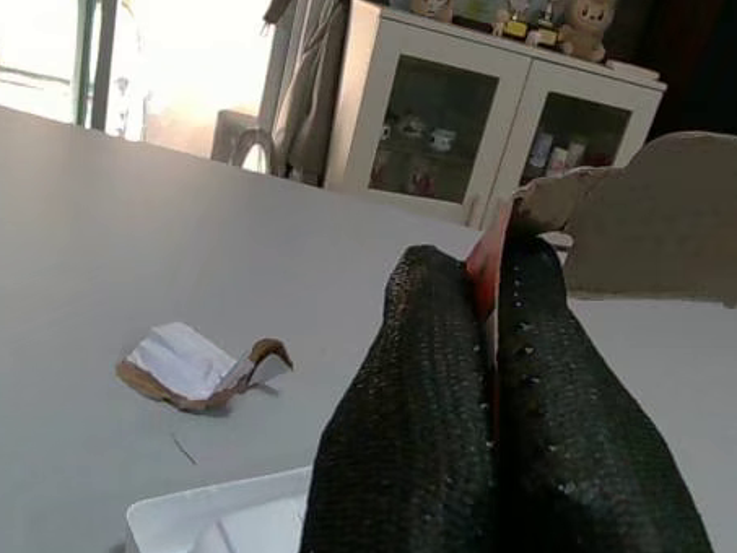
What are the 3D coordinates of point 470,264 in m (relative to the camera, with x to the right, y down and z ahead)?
(0.016, -0.002, 0.099)

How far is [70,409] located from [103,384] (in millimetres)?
23

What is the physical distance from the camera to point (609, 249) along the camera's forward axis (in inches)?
4.15

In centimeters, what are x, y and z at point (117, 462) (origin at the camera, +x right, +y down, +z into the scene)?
(-10.9, 8.1, 30.5)

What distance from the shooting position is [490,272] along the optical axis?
0.089 metres

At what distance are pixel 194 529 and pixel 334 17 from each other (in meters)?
1.503

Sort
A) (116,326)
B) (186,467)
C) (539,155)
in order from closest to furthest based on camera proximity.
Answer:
1. (186,467)
2. (116,326)
3. (539,155)

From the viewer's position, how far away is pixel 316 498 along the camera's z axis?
6.4 centimetres

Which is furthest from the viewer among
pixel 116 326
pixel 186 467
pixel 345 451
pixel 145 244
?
pixel 145 244

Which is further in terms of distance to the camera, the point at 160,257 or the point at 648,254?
the point at 160,257

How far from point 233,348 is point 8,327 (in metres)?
0.119

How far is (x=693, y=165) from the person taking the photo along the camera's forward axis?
0.292 ft

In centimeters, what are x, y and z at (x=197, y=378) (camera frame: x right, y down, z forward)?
(-9.0, 5.4, 36.4)

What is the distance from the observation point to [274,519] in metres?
0.250

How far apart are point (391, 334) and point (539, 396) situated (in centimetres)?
1.9

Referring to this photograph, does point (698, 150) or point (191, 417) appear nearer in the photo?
point (698, 150)

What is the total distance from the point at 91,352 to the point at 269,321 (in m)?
0.109

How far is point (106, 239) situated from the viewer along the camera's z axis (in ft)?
1.615

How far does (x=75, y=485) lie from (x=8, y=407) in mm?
61

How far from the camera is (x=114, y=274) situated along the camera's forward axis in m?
0.450

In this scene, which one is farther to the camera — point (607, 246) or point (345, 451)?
point (607, 246)

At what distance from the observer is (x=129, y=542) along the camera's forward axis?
0.807 feet

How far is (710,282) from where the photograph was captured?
4.46 inches
